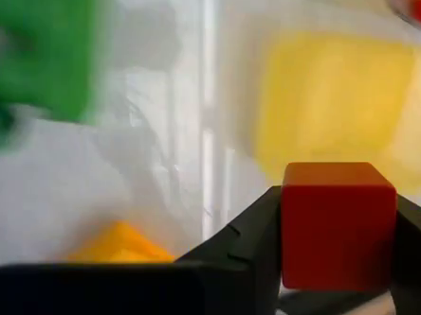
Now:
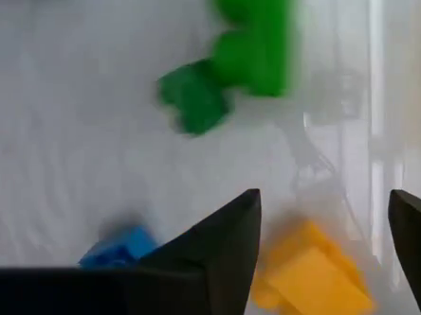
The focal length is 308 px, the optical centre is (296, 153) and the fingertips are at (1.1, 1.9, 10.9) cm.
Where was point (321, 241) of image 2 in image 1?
[134, 242]
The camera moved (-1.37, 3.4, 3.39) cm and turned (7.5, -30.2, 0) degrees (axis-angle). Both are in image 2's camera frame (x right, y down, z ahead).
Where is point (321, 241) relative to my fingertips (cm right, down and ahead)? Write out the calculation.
Match in image 1: (134, 242)
Lens distortion: small
Without the rotation = (134, 242) rotated by (-7.5, 30.2, 0) degrees = (307, 275)
Shift in y = 275 − 241 = 34 px
Pixels from centre = 275 − 153 = 122 px
Depth = (focal length × move down − pixels from centre × move ahead) / shift = (308 × 3.4 − 122 × 3.39) / 34 = (1047.2 − 413.58) / 34 = 633.62 / 34 = 18.6 cm
Right of the camera = (x − centre x) × depth / focal length = (321 − 296) × 18.6 / 308 = 1.5 cm
Down from the camera = (y − centre y) × depth / focal length = (241 − 153) × 18.6 / 308 = 5.3 cm
Offset = (right, down, depth) − fingertips = (1.5, 5.3, 18.6) − (1.1, 1.9, 10.9) = (0.4, 3.4, 7.7) cm
Between the fingers? no
